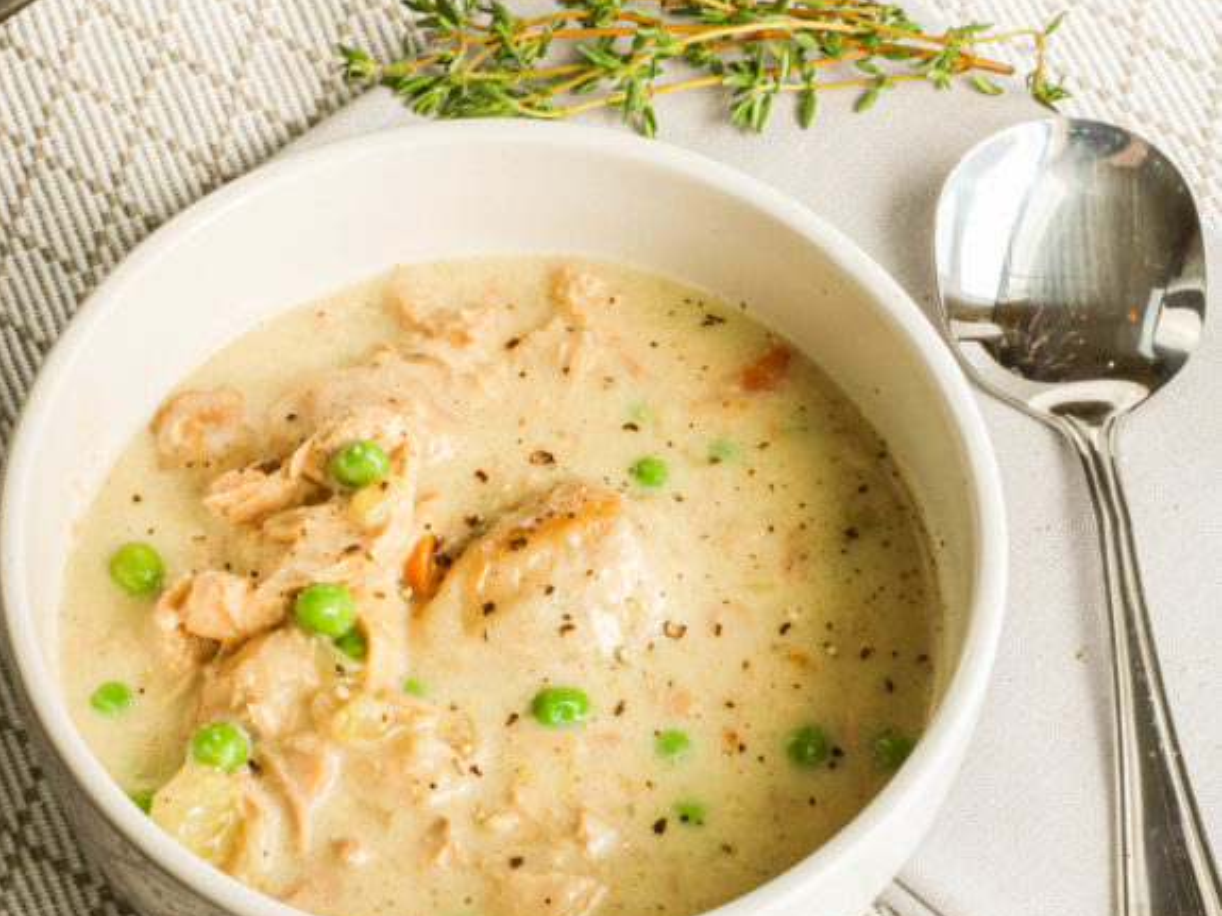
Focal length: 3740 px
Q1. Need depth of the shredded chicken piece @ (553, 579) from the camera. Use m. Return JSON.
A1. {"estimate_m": 0.551}

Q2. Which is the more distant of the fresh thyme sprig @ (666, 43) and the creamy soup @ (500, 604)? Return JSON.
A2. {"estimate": "fresh thyme sprig"}

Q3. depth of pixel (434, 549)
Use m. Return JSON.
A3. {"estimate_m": 0.567}

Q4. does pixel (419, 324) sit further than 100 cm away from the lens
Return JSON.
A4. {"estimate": false}

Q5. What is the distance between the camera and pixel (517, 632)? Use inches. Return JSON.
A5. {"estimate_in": 21.8}

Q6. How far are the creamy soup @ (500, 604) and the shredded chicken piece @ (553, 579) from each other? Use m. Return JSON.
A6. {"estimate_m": 0.009}

